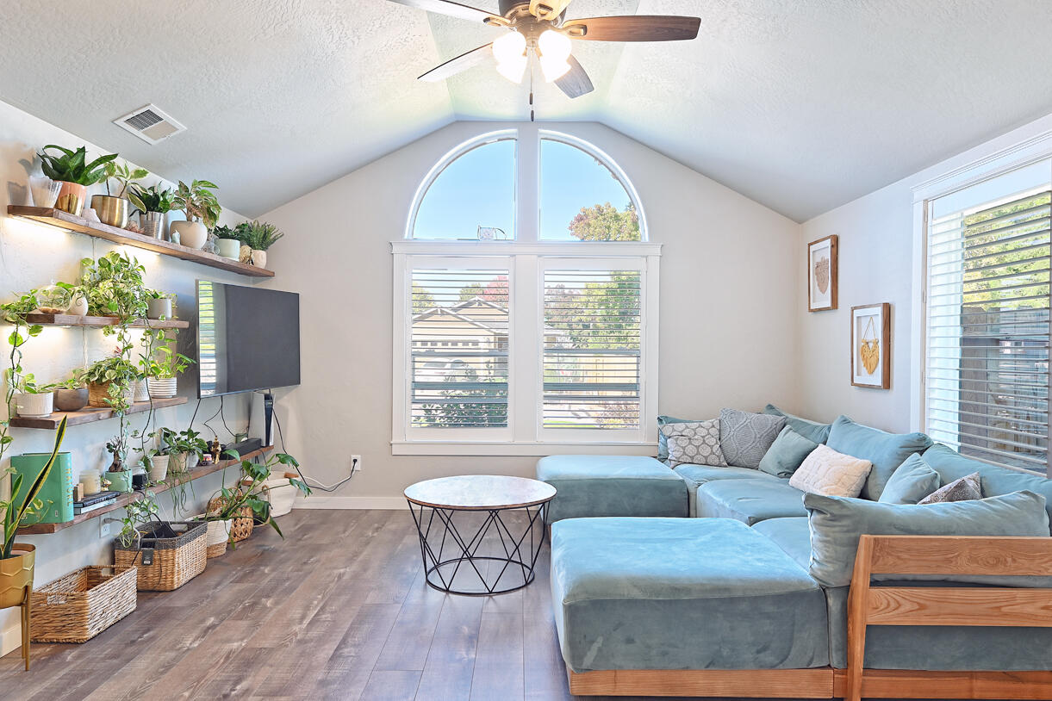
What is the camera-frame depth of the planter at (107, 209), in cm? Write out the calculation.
Opposite edges: (90, 206), (128, 206)
Physical span parallel to the image plane ~ 18.3 cm
Apparent span = 128 - 90 = 38 px
Focal length ~ 670 px
Depth = focal length * physical span / apparent span = 670 * 18.3 / 38 = 322.7 cm
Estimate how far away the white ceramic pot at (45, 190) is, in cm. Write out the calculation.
Opposite edges: (29, 185), (61, 185)
Physical span parallel to the image plane ~ 14.4 cm
Apparent span = 61 - 29 = 32 px
Depth = focal length * physical span / apparent span = 670 * 14.4 / 32 = 301.5 cm
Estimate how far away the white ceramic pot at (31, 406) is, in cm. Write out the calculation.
Opposite edges: (15, 405), (53, 404)
Physical span parallel to the image plane ~ 15.9 cm
Apparent span = sqrt((53 - 15)**2 + (405 - 404)**2) = 38 px
Depth = focal length * physical span / apparent span = 670 * 15.9 / 38 = 280.3 cm
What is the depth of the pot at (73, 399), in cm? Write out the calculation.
Opposite edges: (53, 399), (88, 399)
Physical span parallel to the image plane ~ 15.4 cm
Apparent span = 88 - 53 = 35 px
Depth = focal length * physical span / apparent span = 670 * 15.4 / 35 = 294.8 cm
